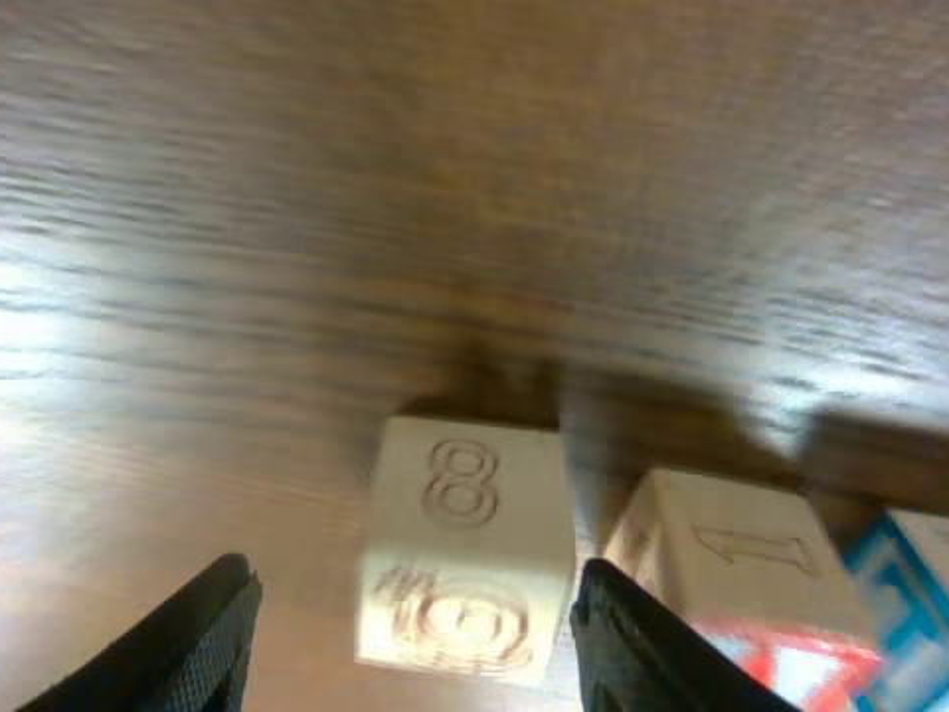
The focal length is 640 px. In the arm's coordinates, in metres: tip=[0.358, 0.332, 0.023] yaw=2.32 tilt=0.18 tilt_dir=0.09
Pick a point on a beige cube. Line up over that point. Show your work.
Beige cube: pixel (465, 544)
Spot straight below the gripper: (410, 589)
Offset right in the picture: about 0.008 m
Offset up in the picture: about 0.009 m
Picture right, in the arm's axes = (cos(yaw), sin(yaw)) = (cos(2.32), sin(2.32)) = (-0.681, 0.732)
Picture up, in the arm's axes = (-sin(yaw), cos(yaw)) = (-0.732, -0.681)
Move = offset right * picture right + offset up * picture up = 0.008 * (-0.681, 0.732) + 0.009 * (-0.732, -0.681) = (-0.012, 0.000) m
Target = tip + move = (0.358, 0.332) + (-0.012, 0.000) = (0.346, 0.332) m
Length of the move = sqrt((-0.012)^2 + 0.000^2) = 0.012 m
Lined up to begin with (within 0.02 m)? 0.012 < 0.02, so yes
